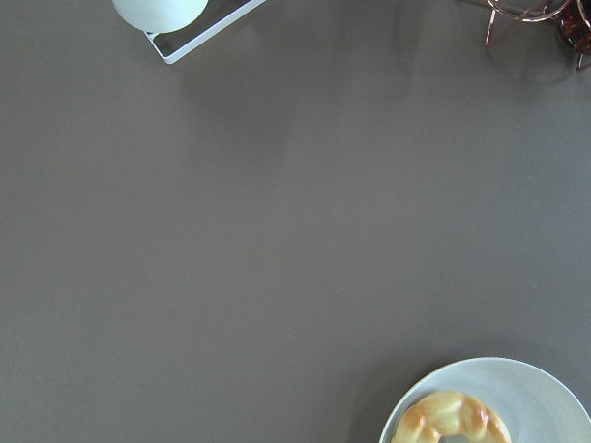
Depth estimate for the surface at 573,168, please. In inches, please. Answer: 16.5
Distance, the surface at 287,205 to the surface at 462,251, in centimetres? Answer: 16.7
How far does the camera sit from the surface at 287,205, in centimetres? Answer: 41.2
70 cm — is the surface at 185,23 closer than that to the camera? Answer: Yes.
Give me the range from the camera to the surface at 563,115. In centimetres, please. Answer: 42.0
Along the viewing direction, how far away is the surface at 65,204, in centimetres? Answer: 40.7
